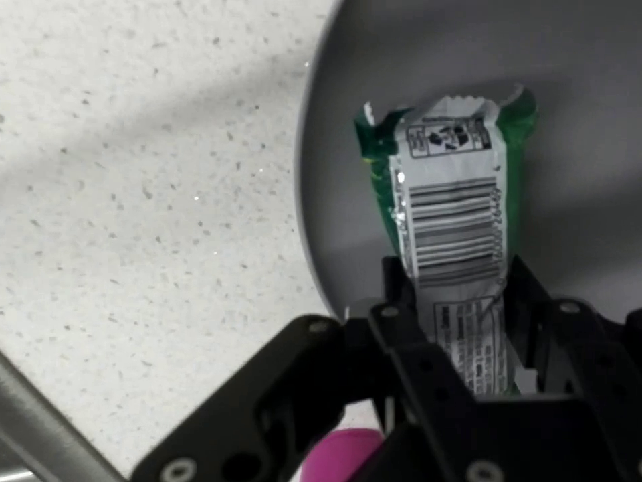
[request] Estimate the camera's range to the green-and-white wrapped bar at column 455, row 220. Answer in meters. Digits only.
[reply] 0.140
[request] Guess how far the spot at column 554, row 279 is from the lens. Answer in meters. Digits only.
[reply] 0.195
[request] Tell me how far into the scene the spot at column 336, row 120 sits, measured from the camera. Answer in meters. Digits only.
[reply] 0.158
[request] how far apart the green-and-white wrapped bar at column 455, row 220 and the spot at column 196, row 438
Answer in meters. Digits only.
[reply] 0.090
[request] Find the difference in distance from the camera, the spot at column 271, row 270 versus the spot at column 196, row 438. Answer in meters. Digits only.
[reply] 0.119
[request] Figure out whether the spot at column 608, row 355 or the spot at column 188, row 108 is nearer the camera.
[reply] spot at column 608, row 355
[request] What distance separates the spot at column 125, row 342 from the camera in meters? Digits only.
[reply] 0.232
